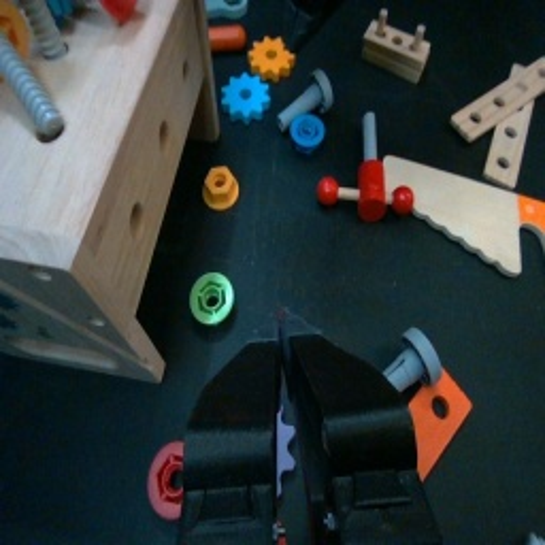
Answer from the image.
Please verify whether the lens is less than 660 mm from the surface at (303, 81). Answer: yes
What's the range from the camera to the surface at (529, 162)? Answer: 372 mm
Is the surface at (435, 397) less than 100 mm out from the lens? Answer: no
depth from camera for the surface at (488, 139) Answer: 383 mm
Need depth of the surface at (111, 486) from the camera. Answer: 252 mm
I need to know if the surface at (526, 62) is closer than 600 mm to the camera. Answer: yes
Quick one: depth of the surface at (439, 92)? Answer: 416 mm
